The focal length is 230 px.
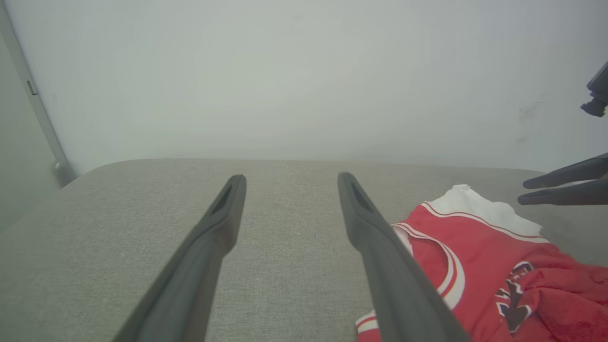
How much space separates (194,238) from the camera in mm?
70

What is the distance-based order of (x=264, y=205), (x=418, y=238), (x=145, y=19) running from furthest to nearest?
(x=145, y=19)
(x=264, y=205)
(x=418, y=238)

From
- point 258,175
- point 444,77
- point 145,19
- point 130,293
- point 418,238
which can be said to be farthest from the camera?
point 444,77

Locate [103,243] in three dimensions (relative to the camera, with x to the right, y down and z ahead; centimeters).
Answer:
(-23.9, 9.6, 27.1)

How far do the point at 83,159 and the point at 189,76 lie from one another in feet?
1.392

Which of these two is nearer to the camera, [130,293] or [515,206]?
[130,293]

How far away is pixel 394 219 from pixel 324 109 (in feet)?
1.270

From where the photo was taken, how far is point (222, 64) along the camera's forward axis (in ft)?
1.869

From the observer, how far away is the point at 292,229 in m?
0.305

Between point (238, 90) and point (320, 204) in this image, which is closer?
point (320, 204)

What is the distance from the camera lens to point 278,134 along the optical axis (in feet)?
2.170

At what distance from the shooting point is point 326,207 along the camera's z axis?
35.2cm

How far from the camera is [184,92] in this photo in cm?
59.4

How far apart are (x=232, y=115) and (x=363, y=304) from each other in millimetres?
544

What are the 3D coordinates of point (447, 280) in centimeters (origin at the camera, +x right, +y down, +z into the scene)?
(14.3, 11.5, 22.4)

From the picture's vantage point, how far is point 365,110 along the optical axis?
25.51 inches

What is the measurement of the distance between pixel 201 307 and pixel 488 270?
0.921ft

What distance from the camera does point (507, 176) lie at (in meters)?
0.505

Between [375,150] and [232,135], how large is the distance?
1.388 ft

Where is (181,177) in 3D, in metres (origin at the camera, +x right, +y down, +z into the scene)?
(-0.213, 0.024, 0.410)

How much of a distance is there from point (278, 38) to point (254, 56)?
0.229 feet

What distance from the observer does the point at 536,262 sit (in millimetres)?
227
